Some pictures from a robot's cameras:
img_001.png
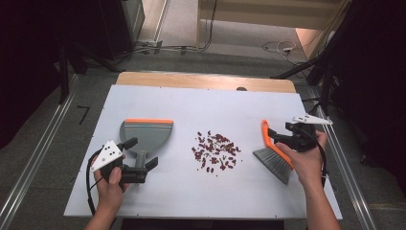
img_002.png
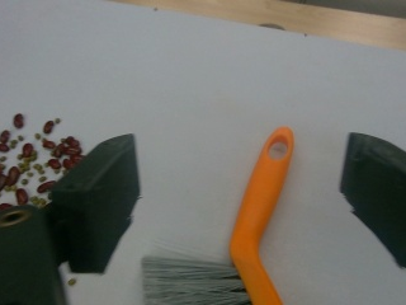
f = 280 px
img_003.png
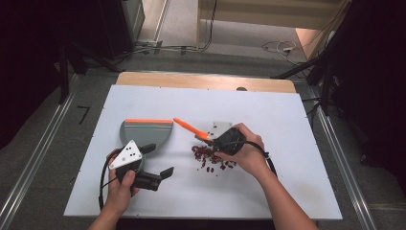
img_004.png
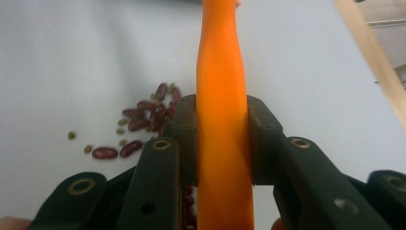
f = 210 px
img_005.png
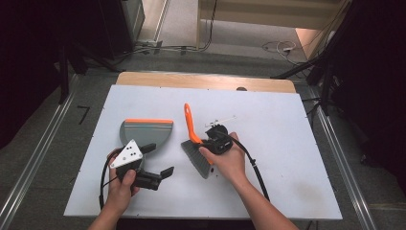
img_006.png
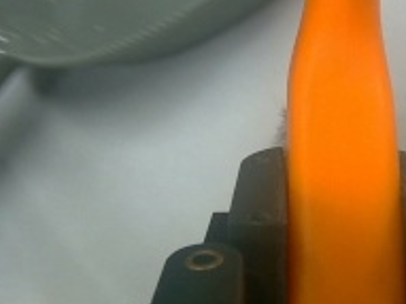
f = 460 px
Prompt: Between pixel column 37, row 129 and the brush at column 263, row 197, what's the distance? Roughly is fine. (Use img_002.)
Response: About 22cm

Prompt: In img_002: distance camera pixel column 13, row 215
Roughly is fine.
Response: About 7cm

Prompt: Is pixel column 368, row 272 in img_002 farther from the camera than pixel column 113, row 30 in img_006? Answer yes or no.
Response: No

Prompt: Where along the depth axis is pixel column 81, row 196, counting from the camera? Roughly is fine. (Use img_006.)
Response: About 20cm

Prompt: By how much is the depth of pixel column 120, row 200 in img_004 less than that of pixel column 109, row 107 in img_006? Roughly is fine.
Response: 15cm

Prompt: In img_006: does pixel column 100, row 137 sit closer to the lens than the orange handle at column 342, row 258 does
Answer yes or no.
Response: No

